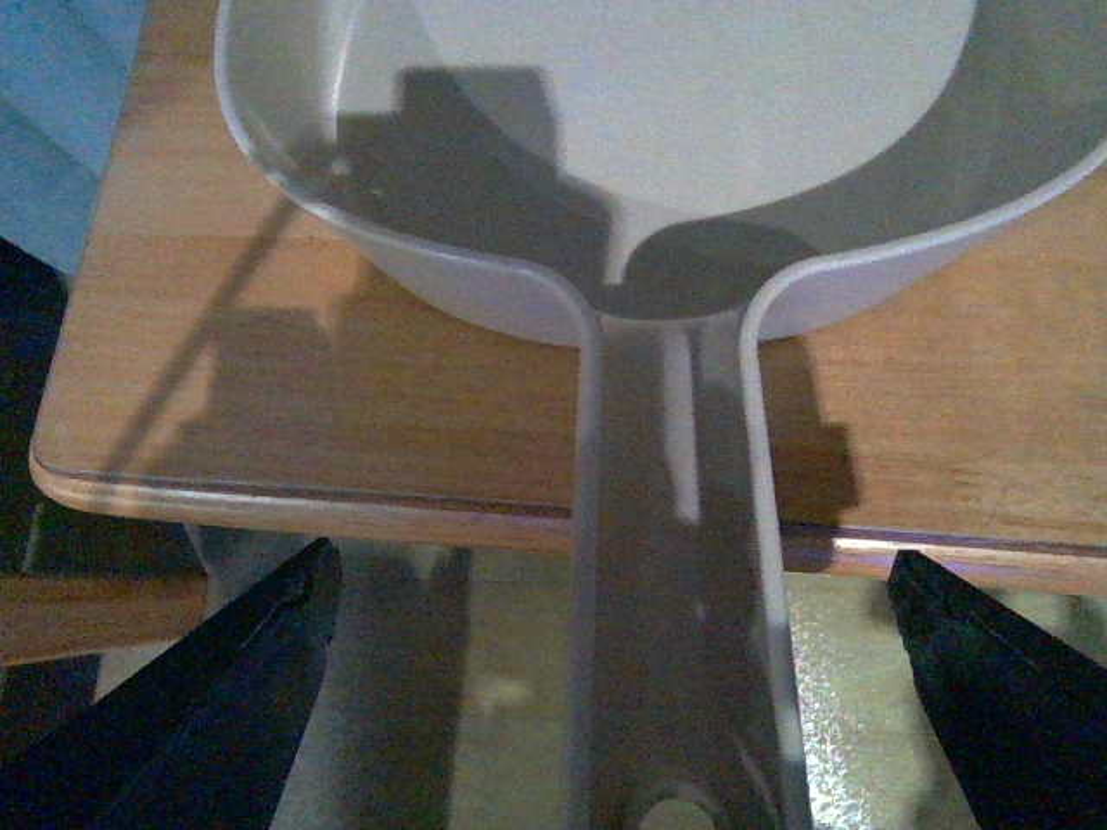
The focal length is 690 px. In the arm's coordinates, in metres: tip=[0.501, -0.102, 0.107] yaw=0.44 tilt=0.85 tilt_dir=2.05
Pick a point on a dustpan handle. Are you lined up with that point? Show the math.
Dustpan handle: pixel (675, 517)
Going straight down, the gripper lands at: (613, 569)
Offset right in the picture ≈ 0.011 m
Offset up in the picture ≈ 0.010 m
Picture right, in the arm's axes = (cos(yaw), sin(yaw)) = (cos(0.44), sin(0.44)) = (0.905, 0.426)
Picture up, in the arm's axes = (-sin(yaw), cos(yaw)) = (-0.426, 0.905)
Move = offset right * picture right + offset up * picture up = 0.011 * (0.905, 0.426) + 0.010 * (-0.426, 0.905) = (0.006, 0.014) m
New position = tip + move = (0.501, -0.102) + (0.006, 0.014) = (0.507, -0.088) m
Length of the move = sqrt(0.006^2 + 0.014^2) = 0.015 m
Lined up (within 0.02 m)? 0.015 < 0.02, so yes
